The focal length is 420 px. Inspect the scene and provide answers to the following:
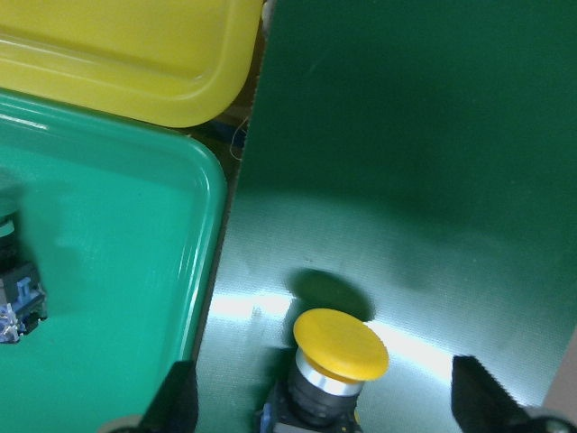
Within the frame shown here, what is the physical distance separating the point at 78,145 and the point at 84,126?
0.027 metres

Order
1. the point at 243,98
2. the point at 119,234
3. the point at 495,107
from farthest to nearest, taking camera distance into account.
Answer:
the point at 119,234 > the point at 243,98 > the point at 495,107

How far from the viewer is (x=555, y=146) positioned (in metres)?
0.155

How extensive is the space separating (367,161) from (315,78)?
3.7cm

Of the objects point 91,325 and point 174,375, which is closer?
point 174,375

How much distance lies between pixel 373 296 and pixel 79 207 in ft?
0.575

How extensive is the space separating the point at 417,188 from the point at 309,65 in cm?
6.2

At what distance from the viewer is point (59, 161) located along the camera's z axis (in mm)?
237

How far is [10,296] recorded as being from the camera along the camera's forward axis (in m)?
0.228

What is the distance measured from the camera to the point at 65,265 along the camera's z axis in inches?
9.91

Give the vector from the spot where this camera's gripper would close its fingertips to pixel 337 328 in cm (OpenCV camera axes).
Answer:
(0.7, -1.4, 0.4)

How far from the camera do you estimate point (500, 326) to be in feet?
0.564

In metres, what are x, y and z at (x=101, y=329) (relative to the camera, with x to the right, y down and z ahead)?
(-0.117, 0.070, 0.260)

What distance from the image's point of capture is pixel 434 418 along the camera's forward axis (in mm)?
183

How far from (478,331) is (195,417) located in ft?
0.381

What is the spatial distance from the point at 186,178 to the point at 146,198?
0.029 metres

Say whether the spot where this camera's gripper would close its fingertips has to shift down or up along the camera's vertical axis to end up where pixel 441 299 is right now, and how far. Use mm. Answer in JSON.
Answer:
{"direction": "up", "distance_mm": 24}

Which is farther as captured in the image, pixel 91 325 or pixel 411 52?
pixel 91 325

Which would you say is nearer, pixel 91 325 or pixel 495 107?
pixel 495 107

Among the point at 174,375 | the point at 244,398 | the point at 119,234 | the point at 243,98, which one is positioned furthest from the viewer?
the point at 119,234

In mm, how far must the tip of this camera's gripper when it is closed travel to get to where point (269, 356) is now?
30

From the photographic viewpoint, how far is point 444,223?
164mm

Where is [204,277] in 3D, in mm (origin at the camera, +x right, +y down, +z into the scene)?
(-47, 33, 226)

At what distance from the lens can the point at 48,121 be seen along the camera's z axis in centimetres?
21.1

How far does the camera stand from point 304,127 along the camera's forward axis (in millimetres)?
159

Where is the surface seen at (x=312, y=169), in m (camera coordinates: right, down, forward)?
(0.008, -0.018, 0.162)

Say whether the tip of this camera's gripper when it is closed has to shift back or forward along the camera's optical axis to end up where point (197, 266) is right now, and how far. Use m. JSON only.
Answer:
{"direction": "forward", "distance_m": 0.064}
